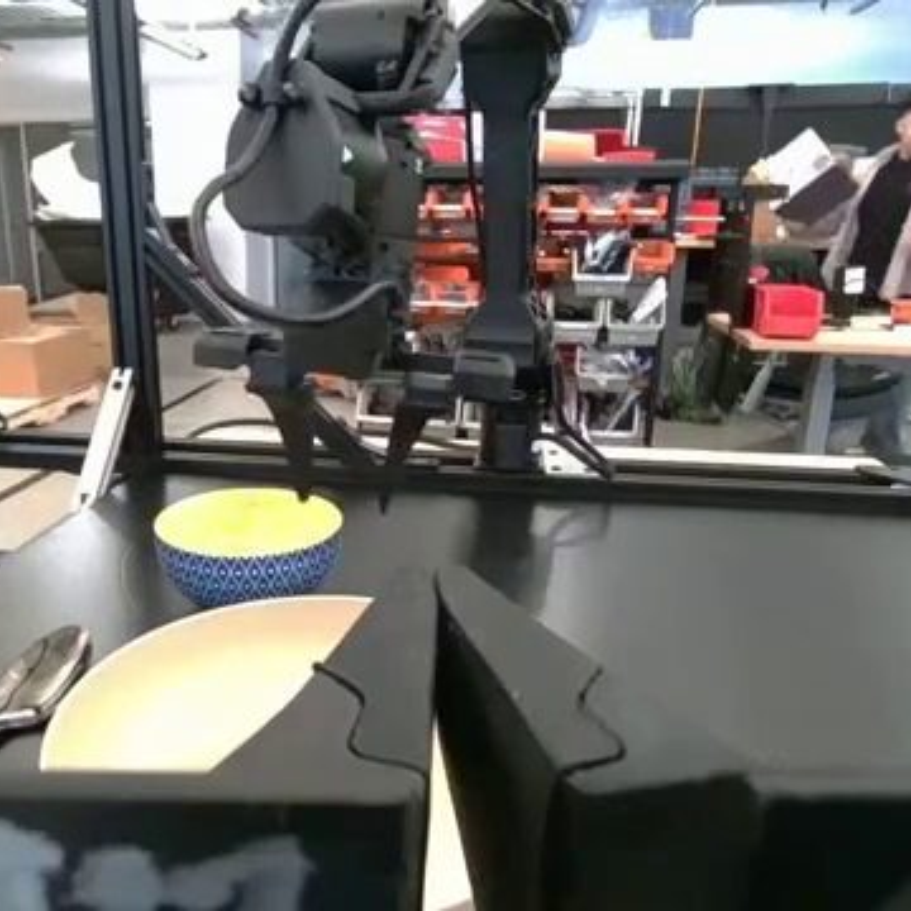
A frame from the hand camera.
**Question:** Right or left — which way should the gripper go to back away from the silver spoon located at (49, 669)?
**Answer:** Right

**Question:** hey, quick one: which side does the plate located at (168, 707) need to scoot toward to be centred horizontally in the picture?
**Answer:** Right

